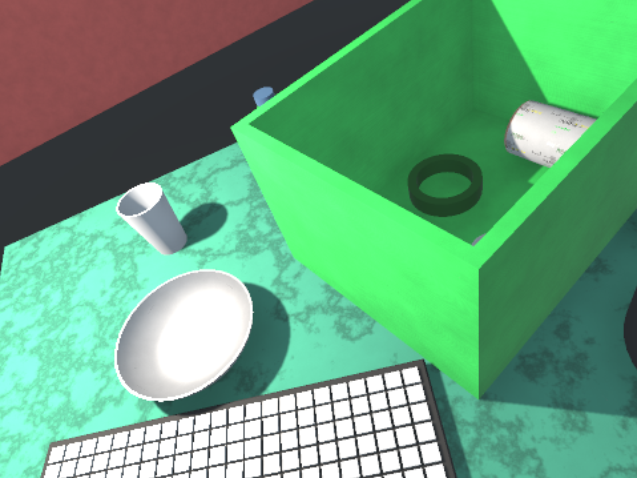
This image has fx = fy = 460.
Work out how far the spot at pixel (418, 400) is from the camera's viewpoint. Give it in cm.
45.1
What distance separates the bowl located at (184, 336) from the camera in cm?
59.4
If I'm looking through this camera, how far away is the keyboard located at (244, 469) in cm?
45.6
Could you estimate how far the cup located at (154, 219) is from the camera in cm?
64.7
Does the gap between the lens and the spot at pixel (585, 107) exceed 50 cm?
yes
